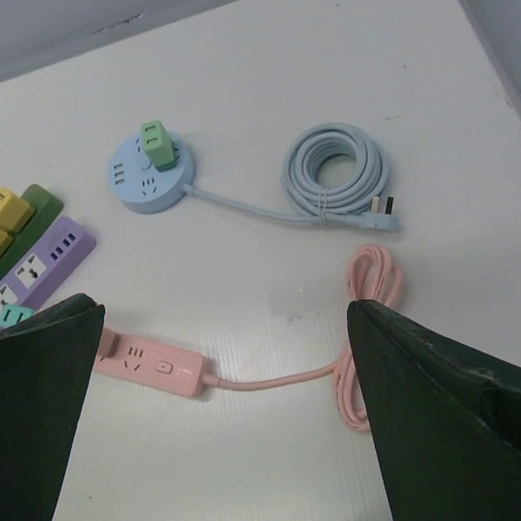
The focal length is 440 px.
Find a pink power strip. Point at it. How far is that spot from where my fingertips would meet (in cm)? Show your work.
Where the fingertips would meet: pixel (222, 306), depth ~ 14.9 cm
Pink power strip: pixel (135, 359), depth ~ 44.5 cm
Ahead = object depth - fingertip depth = 44.5 - 14.9 = 29.6 cm
Right of the fingertips ~ -9.4 cm
Down from the fingertips ~ 9.2 cm
Distance = sqrt(ahead**2 + right**2 + down**2) = sqrt(29.6**2 + (-9.4)**2 + 9.2**2) = 32.4 cm
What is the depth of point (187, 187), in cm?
52.1
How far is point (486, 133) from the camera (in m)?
0.469
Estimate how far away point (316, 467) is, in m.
0.392
